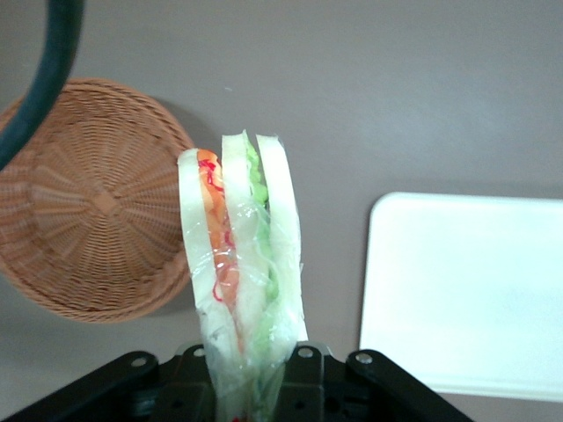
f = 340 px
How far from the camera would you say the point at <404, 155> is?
428 millimetres
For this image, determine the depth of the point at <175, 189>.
433 millimetres
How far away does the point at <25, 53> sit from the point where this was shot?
436 millimetres
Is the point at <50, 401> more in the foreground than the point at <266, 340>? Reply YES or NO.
YES
